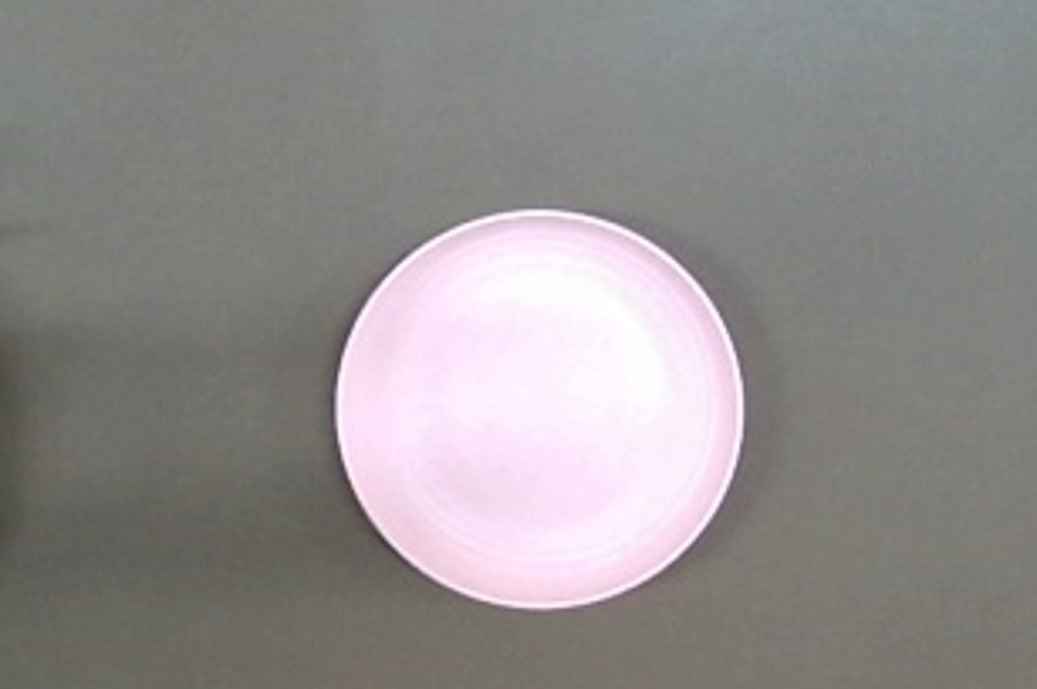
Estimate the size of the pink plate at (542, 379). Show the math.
Physical size ≈ 19.6 cm
Edges: (339, 408), (741, 408)
Size in pixels = 741 - 339 = 402 px
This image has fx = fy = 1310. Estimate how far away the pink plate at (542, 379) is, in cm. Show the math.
Depth = focal length · physical size / size in pixels = 1310 · 19.6 / 402 = 63.9 cm
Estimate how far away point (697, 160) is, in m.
0.646
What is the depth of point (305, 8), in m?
0.638
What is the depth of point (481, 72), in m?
0.641
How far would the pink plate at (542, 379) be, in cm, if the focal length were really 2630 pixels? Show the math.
Depth = focal length · physical size / size in pixels = 2630 · 19.6 / 402 = 128.2 cm
